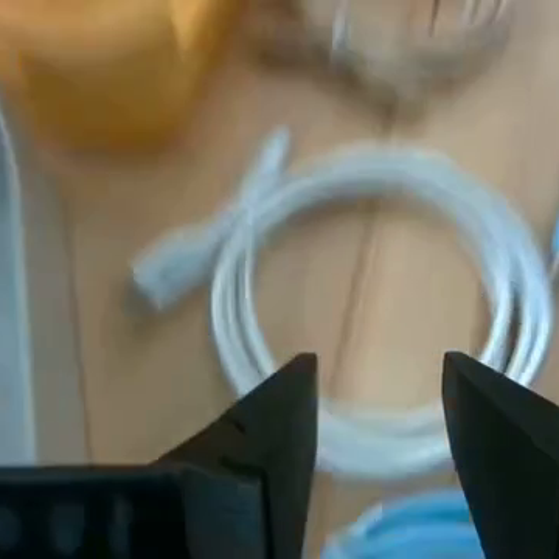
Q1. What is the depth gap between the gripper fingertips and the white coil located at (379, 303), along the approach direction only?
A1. 10.7 cm

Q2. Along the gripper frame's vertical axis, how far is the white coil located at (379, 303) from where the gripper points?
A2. 2.8 cm down

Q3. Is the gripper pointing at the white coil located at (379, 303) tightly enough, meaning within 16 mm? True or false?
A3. false

